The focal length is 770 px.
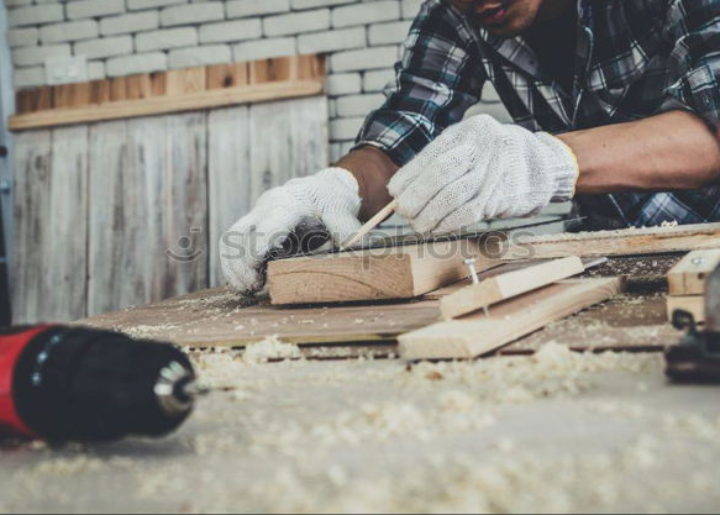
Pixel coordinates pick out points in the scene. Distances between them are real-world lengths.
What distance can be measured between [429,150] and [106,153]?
2.82 metres

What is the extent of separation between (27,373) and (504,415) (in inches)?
16.0

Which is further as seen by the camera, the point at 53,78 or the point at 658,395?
the point at 53,78

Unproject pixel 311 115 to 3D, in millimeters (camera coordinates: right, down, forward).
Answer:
(-229, -676, 3647)

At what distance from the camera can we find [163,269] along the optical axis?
12.6 feet

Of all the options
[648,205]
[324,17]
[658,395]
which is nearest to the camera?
[658,395]

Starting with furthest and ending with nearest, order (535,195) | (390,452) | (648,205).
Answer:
(648,205) > (535,195) > (390,452)

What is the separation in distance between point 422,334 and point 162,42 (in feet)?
11.1

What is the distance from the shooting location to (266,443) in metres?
0.63

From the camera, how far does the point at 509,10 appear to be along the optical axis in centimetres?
193

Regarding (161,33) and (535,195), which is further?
(161,33)

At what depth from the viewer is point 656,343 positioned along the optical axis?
897 millimetres

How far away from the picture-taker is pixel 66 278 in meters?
4.01

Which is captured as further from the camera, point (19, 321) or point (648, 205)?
point (19, 321)

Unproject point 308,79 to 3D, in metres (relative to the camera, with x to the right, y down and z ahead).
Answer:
(-0.25, -0.85, 3.65)

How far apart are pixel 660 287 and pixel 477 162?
41cm

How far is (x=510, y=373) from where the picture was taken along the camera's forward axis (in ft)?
2.68

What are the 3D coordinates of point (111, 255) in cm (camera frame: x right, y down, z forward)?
(-127, -1, 393)

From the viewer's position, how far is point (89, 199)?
3.96 m

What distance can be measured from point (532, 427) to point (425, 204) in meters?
0.92

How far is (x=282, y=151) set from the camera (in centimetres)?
369

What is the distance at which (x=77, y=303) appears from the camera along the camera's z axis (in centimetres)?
400

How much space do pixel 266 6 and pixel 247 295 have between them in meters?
2.44
